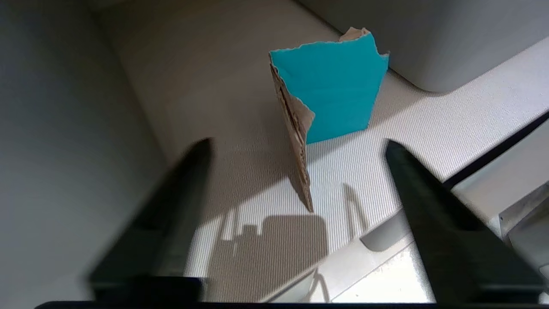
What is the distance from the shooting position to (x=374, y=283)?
585 millimetres

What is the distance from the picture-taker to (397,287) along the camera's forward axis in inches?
22.69

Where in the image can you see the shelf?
(240, 99)

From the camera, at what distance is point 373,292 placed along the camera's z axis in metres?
0.58

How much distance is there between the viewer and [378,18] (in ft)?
0.72

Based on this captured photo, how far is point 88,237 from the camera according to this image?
142 millimetres

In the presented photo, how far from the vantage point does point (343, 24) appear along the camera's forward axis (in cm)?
25.8

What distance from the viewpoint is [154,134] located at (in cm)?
28.3
